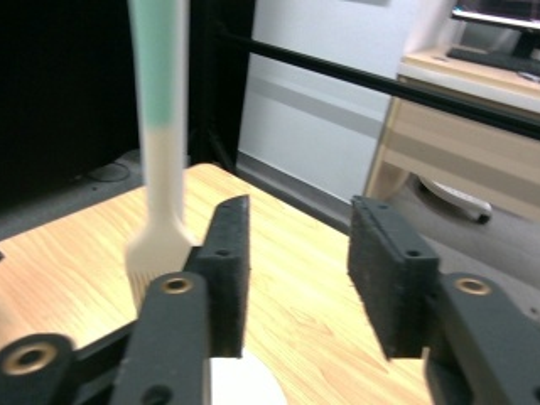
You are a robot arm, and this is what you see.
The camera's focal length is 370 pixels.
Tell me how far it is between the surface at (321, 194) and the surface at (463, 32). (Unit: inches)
About 40.5 in apart.
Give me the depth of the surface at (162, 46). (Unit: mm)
The depth is 134 mm.
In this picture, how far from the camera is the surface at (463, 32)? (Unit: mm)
About 1739 mm from the camera.
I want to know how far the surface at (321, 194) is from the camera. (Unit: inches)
Its depth is about 67.9 in.
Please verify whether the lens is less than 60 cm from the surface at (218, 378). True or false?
True.
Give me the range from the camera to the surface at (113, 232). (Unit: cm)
I'd estimate 54.5 cm.
